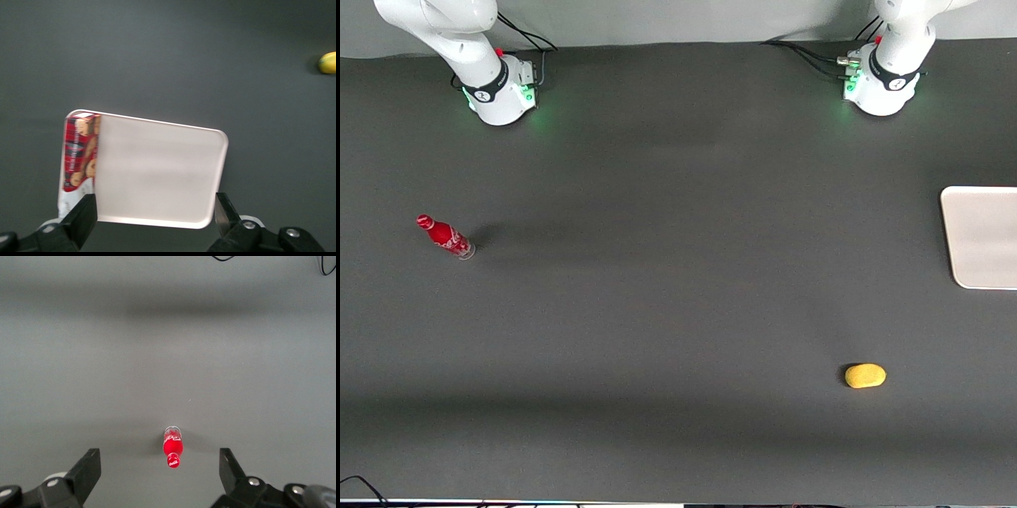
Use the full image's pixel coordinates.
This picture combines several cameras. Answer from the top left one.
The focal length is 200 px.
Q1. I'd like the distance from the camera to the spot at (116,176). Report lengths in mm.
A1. Looks like 477 millimetres.

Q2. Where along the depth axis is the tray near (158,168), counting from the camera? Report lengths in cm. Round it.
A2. Its depth is about 48 centimetres.

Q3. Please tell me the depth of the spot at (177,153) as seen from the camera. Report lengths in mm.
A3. Looks like 482 millimetres.

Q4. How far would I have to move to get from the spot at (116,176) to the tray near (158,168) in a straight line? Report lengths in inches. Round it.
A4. Close to 4 inches.

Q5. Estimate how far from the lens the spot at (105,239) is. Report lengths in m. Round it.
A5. The depth is 0.51 metres.

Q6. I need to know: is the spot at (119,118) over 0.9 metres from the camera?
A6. No

